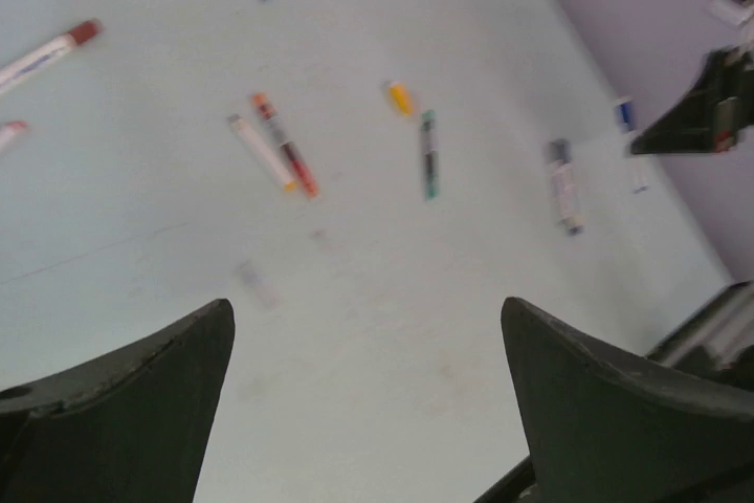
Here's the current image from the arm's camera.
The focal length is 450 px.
Looking through the camera, the red pen at (265, 109) is about 0.43 m away.
The z-distance from the camera to the white marker at (15, 73) is 0.34 m.
To bring the tool in line with the red pen at (265, 109), nudge it left.
Aligning the TCP with the white marker at (15, 73) requires a shift to the left.
